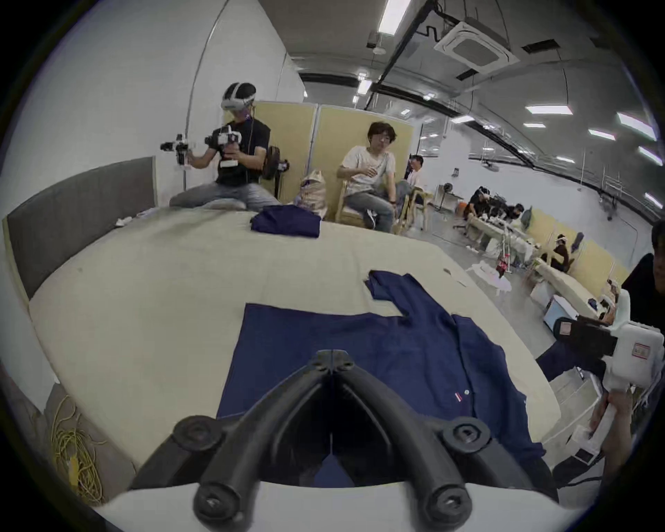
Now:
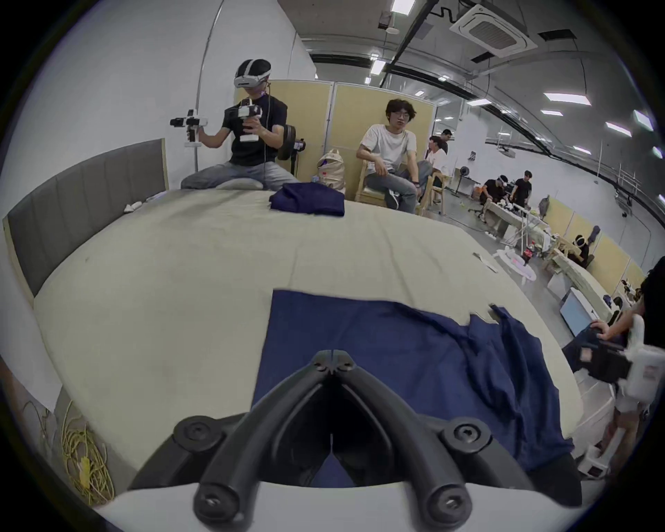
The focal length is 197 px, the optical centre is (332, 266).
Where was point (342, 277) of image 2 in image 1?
[309, 293]
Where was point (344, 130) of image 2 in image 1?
[326, 151]
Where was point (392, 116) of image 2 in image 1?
[373, 138]
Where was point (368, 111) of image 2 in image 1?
[350, 133]
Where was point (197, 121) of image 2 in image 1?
[186, 145]
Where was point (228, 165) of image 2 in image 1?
[214, 184]
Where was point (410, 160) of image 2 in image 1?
[388, 181]
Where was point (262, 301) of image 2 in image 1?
[235, 314]
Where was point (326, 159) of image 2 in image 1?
[309, 180]
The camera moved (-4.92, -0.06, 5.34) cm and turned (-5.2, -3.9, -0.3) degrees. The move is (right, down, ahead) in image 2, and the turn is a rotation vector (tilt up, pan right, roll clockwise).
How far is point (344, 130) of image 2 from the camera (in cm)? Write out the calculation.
In image 1: (326, 151)
Lens distortion: too large to triangulate
Depth by eye ~ 161.8 cm
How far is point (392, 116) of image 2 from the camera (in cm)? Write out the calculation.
In image 1: (373, 138)
Lens distortion: too large to triangulate
Depth by eye ~ 124.3 cm
